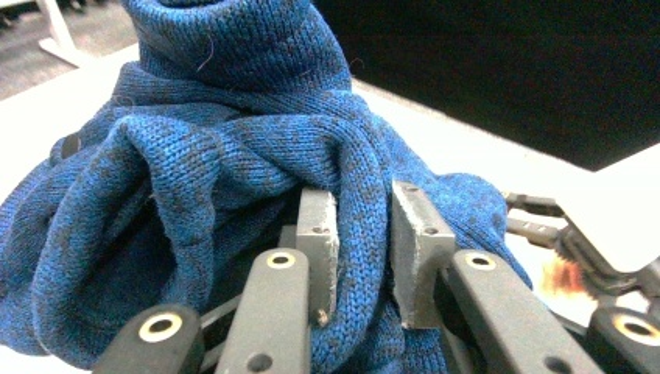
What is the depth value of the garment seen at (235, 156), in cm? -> roughly 9 cm
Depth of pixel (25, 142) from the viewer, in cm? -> roughly 30 cm
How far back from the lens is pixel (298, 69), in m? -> roughly 0.10 m
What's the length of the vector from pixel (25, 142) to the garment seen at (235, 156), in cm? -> roughly 33 cm
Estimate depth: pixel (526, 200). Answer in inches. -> roughly 10 in
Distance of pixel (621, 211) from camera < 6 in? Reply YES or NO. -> NO
